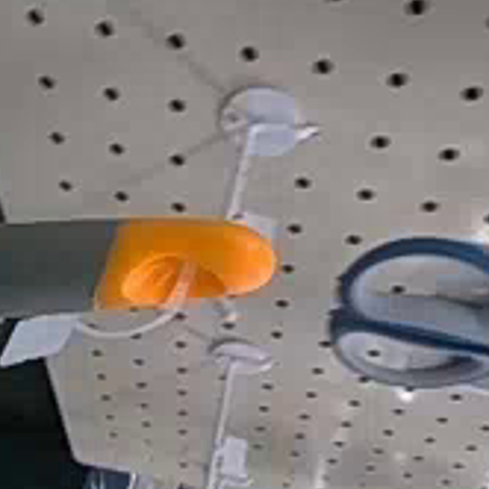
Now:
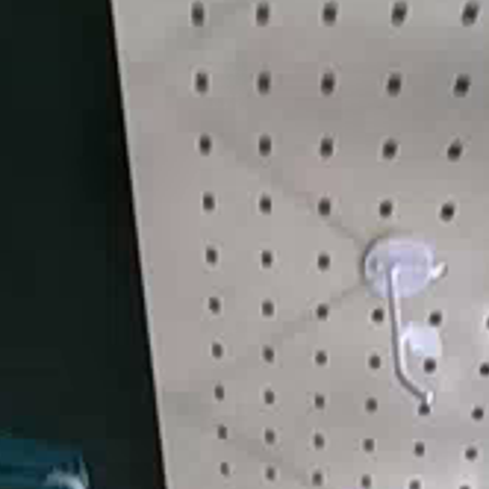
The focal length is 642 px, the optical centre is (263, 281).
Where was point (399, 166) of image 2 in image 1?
[265, 4]
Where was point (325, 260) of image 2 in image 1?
[179, 105]
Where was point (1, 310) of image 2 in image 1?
out of view
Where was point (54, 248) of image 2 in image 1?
out of view
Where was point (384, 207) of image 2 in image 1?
[247, 52]
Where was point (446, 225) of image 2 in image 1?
[319, 82]
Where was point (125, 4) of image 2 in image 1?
out of view
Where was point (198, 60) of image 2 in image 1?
out of view
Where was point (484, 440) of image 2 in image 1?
hidden
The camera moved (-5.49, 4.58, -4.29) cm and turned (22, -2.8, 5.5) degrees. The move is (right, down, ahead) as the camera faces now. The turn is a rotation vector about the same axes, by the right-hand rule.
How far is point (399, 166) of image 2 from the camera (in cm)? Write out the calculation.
Match in image 1: (265, 4)
Lens distortion: small
Corrected for the turn = (265, 4) rotated by (-22, 2.8, -5.5) degrees = (282, 265)
Shift in x = 282 - 399 = -117 px
Pixels from centre = 282 - 263 = 19 px
Depth = (focal length × move right - pixels from centre × move ahead) / shift = (642 × (-5.49) - 19 × (-4.29)) / (-117) = (-3524.58 - (-81.51)) / (-117) = -3443.07 / (-117) = 29.4 cm
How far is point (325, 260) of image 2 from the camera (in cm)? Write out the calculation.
Match in image 1: (179, 105)
Lens distortion: small
Corrected for the turn = (179, 105) rotated by (-22, 2.8, -5.5) degrees = (209, 363)
Shift in x = 209 - 325 = -116 px
Pixels from centre = 209 - 263 = -54 px
Depth = (focal length × move right - pixels from centre × move ahead) / shift = (642 × (-5.49) - (-54) × (-4.29)) / (-116) = (-3524.58 - 231.66) / (-116) = -3756.24 / (-116) = 32.4 cm
